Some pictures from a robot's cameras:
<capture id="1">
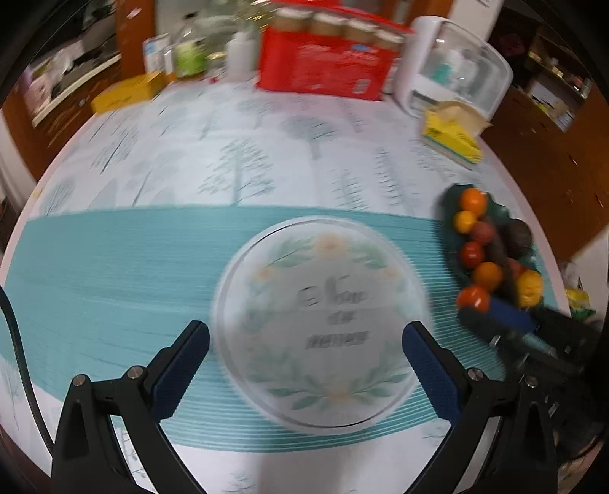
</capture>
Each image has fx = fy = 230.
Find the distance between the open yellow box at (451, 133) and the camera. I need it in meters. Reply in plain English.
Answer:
Looks like 0.335m.
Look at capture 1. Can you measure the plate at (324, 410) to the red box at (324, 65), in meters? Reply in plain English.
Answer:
Just about 0.527m.
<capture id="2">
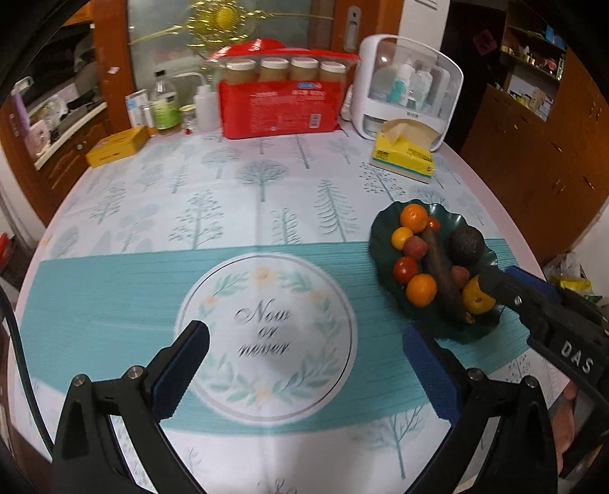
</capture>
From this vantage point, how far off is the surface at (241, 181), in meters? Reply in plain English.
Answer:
Around 0.387m.
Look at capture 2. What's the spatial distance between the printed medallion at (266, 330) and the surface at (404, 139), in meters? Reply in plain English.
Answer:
approx 0.436m
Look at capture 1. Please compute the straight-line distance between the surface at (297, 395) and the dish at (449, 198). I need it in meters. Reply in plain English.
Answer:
I get 0.300m.
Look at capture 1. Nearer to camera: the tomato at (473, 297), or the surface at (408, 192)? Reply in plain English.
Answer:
The tomato at (473, 297), by the look of it.
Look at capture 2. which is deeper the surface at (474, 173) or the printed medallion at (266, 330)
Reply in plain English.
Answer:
The surface at (474, 173), it's more distant.
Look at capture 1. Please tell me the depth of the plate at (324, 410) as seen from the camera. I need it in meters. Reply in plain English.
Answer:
Approximately 0.154m.
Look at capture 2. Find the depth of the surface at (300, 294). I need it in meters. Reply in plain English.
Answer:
Close to 0.270m.
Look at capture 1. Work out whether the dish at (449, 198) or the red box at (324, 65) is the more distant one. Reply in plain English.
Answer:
My answer is the red box.
